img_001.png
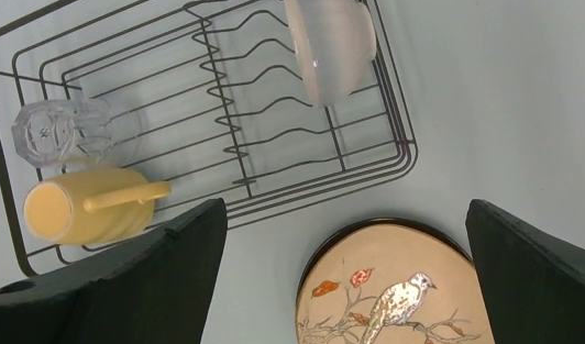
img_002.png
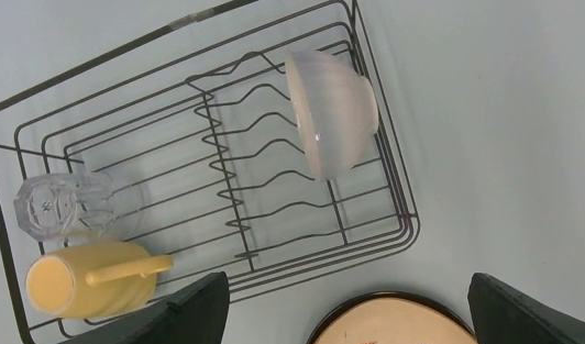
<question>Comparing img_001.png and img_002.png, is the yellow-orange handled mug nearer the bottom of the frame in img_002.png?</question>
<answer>yes</answer>
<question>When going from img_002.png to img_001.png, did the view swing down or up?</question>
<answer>down</answer>
